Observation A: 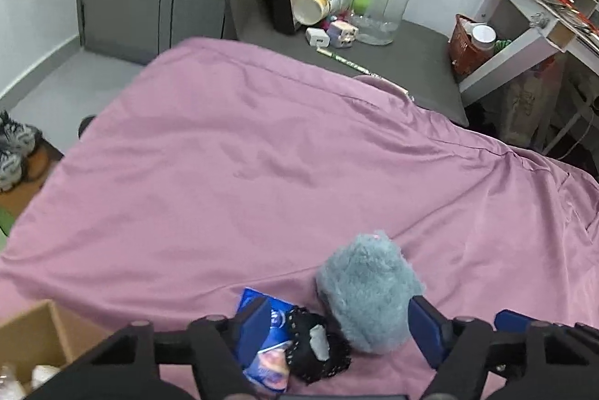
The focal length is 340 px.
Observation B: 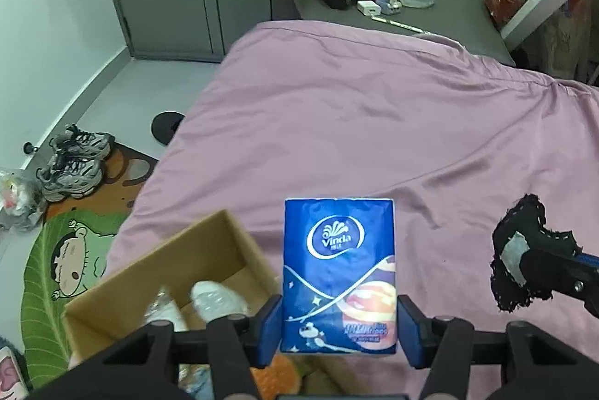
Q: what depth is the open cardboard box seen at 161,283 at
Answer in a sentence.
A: Its depth is about 24.2 cm.
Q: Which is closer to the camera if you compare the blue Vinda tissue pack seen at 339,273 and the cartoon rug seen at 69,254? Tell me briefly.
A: The blue Vinda tissue pack, I think.
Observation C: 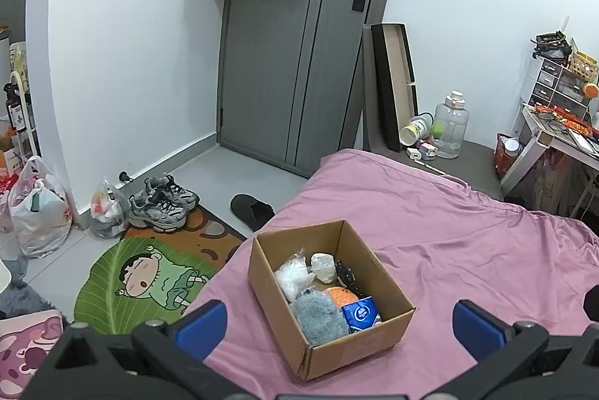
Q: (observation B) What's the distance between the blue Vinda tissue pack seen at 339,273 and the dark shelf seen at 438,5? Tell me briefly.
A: Best guess: 82.0 cm.
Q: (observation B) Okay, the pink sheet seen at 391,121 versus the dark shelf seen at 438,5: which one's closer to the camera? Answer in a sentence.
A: It's the pink sheet.
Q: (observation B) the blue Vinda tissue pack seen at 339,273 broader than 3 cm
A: yes
